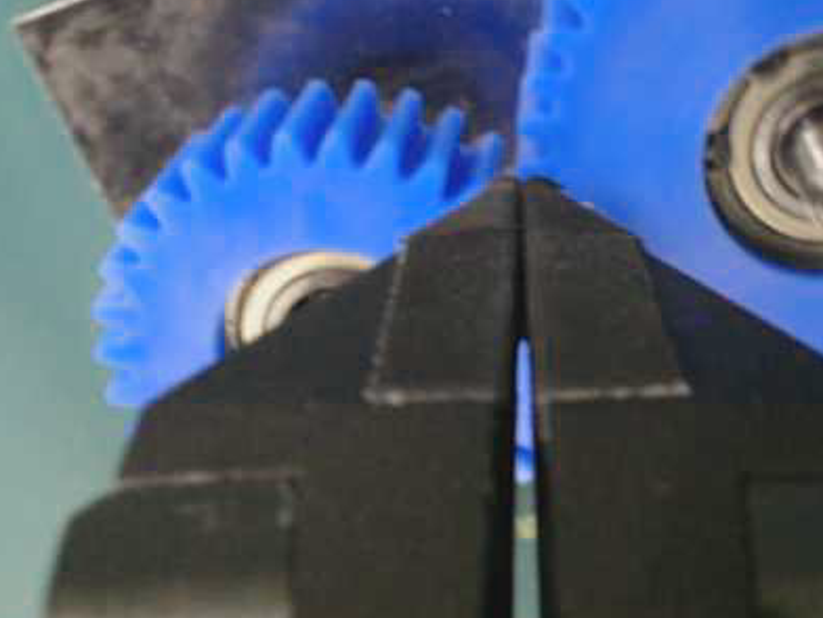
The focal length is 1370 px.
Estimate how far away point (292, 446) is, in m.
0.09
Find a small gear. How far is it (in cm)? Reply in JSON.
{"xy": [297, 188], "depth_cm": 17.7}
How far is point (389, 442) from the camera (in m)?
0.09
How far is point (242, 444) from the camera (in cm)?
8.6
